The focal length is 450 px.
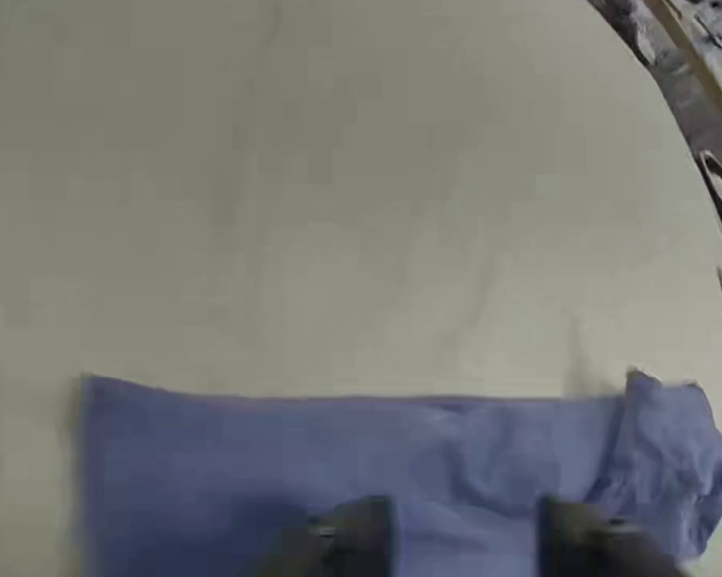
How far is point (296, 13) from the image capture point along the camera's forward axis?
0.853 feet

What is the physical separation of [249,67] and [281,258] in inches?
4.38

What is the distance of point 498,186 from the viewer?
1.034 feet

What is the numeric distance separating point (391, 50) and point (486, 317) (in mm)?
204

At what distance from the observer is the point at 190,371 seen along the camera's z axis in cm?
16.3

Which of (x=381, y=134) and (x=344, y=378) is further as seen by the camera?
(x=381, y=134)

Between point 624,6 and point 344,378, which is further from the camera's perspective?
point 624,6

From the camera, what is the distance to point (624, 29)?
3253mm

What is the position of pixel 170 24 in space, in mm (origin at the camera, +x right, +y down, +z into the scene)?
(-108, -137, 204)

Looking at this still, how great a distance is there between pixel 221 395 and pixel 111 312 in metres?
0.051

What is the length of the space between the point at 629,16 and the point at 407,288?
15.092 feet

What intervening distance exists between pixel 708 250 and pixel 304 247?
801 millimetres

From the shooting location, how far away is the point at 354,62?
10.77 inches

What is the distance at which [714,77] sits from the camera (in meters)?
1.414

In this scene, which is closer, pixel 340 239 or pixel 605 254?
pixel 340 239

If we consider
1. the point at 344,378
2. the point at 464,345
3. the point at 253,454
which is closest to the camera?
the point at 253,454

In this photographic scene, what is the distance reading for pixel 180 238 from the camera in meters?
0.179

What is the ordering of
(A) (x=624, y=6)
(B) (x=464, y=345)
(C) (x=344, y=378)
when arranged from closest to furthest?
(C) (x=344, y=378)
(B) (x=464, y=345)
(A) (x=624, y=6)

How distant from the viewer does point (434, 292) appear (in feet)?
0.800

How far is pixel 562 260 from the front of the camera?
13.04 inches

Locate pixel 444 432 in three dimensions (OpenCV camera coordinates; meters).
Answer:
(0.037, 0.067, 0.198)

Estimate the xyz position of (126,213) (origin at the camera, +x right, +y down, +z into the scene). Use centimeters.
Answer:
(-9.6, -3.0, 16.8)
